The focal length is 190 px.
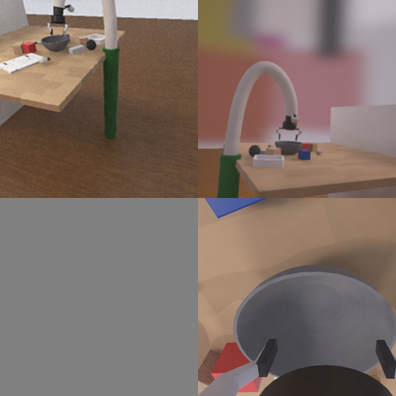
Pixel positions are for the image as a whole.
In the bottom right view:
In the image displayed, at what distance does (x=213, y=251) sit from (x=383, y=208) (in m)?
0.169

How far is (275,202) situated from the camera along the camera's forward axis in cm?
16.6

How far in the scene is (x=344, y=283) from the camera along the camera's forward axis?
0.639 feet

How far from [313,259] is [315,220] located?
0.129 ft

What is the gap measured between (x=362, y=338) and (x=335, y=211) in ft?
0.469

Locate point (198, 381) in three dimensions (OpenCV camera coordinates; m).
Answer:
(-0.128, 0.112, 0.265)

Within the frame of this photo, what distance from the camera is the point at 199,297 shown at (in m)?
0.240

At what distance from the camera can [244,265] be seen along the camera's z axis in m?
0.207

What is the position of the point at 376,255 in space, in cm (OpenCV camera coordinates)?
(8.3, -4.3, 18.2)

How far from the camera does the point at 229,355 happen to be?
0.267 m

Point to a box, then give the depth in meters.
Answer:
[198,374], 0.268 meters

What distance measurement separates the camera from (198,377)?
26.6 cm

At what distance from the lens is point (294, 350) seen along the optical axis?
0.239m

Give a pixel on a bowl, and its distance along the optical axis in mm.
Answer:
[315, 320], 238 mm

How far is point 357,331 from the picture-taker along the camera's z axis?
218 mm
